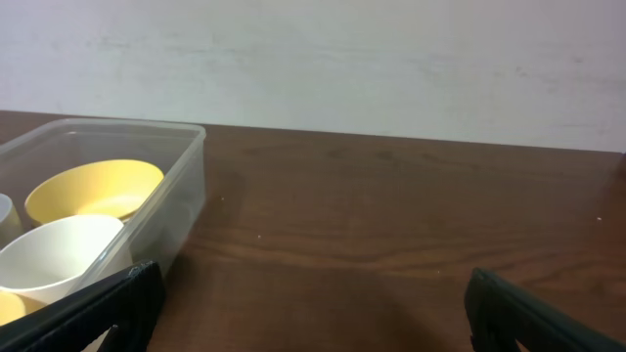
> How far must the arm move sideways so the gripper is aligned with the yellow bowl at pixel 108,187? Measure in mm. Leave out the unit. Count right as positive.
-223
> Please report the distance between the fingertips and the container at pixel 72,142. Measure in mm. Leave out the unit.
395
> Which side would I find the cup at pixel 46,259 on relative to my fingers, left or right?
left
> Camera-to-yellow bowl at pixel 108,187 range? Measure in mm. Leave out the unit.
345
